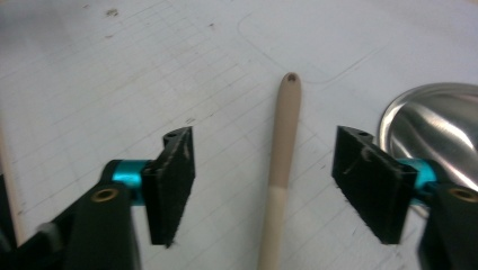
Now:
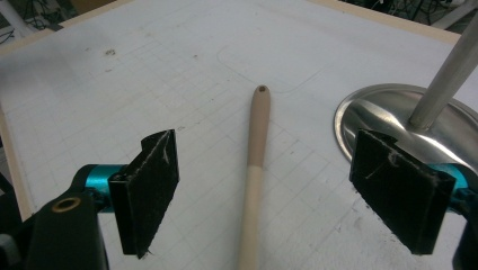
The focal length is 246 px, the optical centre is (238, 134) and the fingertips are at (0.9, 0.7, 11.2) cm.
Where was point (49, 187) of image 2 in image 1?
[38, 181]
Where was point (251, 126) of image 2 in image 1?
[276, 128]
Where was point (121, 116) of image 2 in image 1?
[121, 97]
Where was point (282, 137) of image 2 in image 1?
[312, 145]
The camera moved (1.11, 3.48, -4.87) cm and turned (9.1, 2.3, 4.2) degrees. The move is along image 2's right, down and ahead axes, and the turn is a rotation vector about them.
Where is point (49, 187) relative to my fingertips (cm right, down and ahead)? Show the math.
Match in image 1: (38, 181)
Lens distortion: small
Corrected for the turn = (38, 181) rotated by (-9.1, -2.3, -4.2) degrees = (16, 242)
Disparity in y = 242 - 187 = 55 px
Pixels from centre = 242 - 134 = 108 px
Depth = (focal length * move down - pixels from centre * move ahead) / disparity = (246 * 3.48 - 108 * (-4.87)) / 55 = (856.08 - (-525.96)) / 55 = 1382.04 / 55 = 25.1 cm
Right of the camera ≈ -19.6 cm
Down from the camera ≈ 5.5 cm
Offset = (right, down, depth) - fingertips = (-19.6, 5.5, 25.1) - (0.9, 0.7, 11.2) = (-20.5, 4.8, 13.9) cm
Between the fingers? no
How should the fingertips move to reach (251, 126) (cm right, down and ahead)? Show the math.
Match in image 1: (276, 128)
Lens distortion: small
Corrected for the turn = (276, 128) rotated by (-9.1, -2.3, -4.2) degrees = (267, 165)
Disparity in y = 165 - 126 = 39 px
Pixels from centre = 165 - 134 = 31 px
Depth = (focal length * move down - pixels from centre * move ahead) / disparity = (246 * 3.48 - 31 * (-4.87)) / 39 = (856.08 - (-150.97)) / 39 = 1007.05 / 39 = 25.8 cm
Right of the camera = (x - centre x) * depth / focal length = (251 - 238) * 25.8 / 246 = 1.4 cm
Down from the camera = (y - centre y) * depth / focal length = (126 - 134) * 25.8 / 246 = -0.8 cm
Offset = (right, down, depth) - fingertips = (1.4, -0.8, 25.8) - (0.9, 0.7, 11.2) = (0.5, -1.5, 14.6) cm
Between the fingers? no
